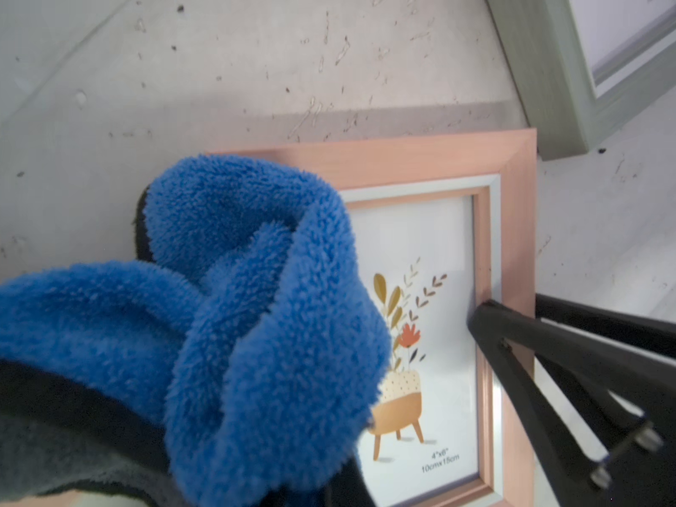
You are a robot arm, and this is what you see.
**What is the depth value of the surface at x=598, y=262 in inches?**
Roughly 7.1 in

**Hey, which is nearer the camera, the surface at x=460, y=289 or the surface at x=421, y=85?**
The surface at x=421, y=85

**Please determine how far apart the surface at x=27, y=42 and the surface at x=460, y=289 are. In inches, please.**
Roughly 7.6 in

**Of the surface at x=434, y=61 and the surface at x=429, y=479, which has the smaller depth?**
The surface at x=434, y=61

**How far into the scene is the surface at x=27, y=42, counting from the camera in inches?**
Roughly 3.2 in

**Quick sanity check: the surface at x=359, y=143 more than 2.5 in out from the camera? Reply YES or NO.**
YES

**Using depth, how far is the surface at x=421, y=85 from the surface at x=598, y=262 in inches?**
Roughly 5.7 in

